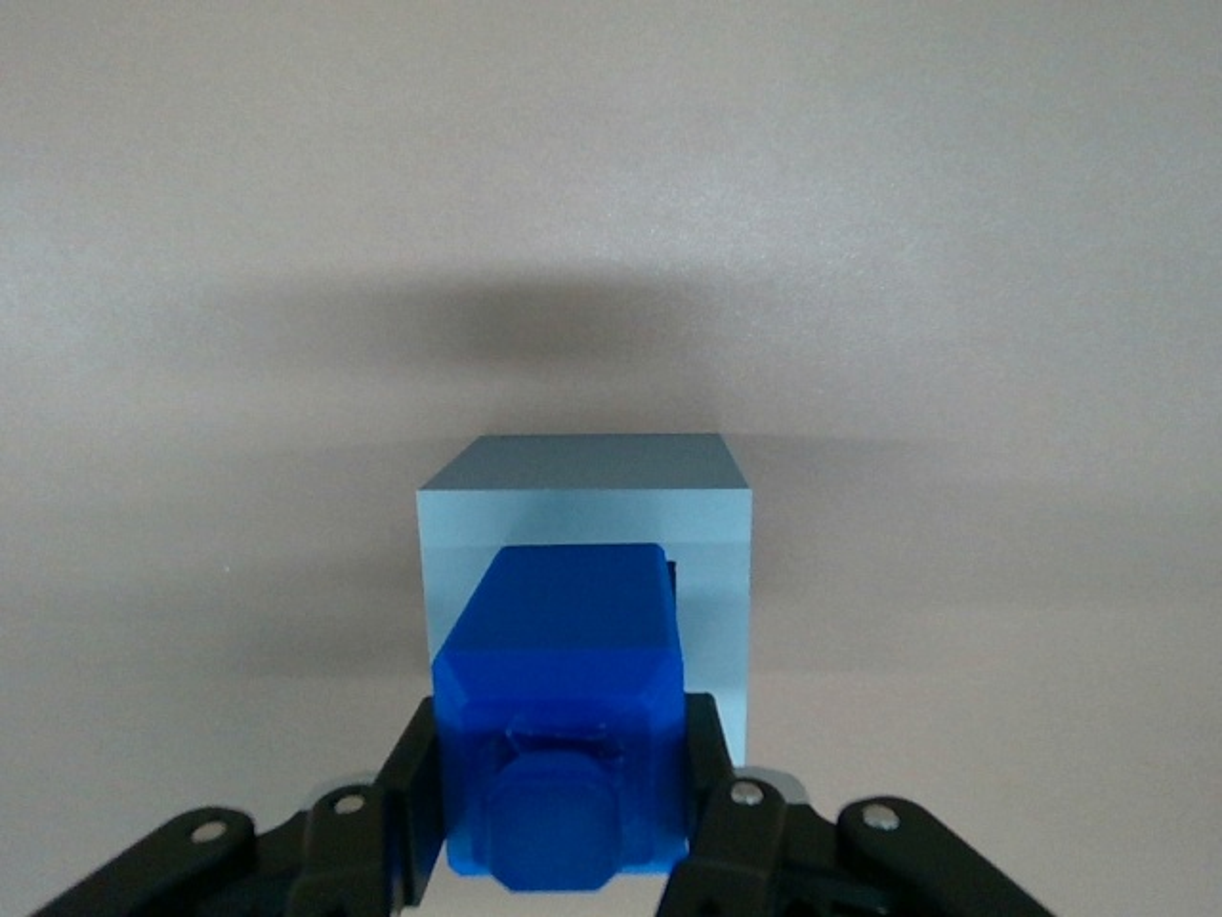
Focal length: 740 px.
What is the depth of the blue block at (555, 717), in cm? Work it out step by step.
True span ≈ 4.4 cm
Opposite edges: (438, 721), (685, 714)
Span in pixels = sqrt((685 - 438)^2 + (721 - 714)^2) = 247 px
Depth = focal length * true span / span in pixels = 740 * 4.4 / 247 = 13.2 cm
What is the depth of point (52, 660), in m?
0.297
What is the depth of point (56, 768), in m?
0.306
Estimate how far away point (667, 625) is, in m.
0.149
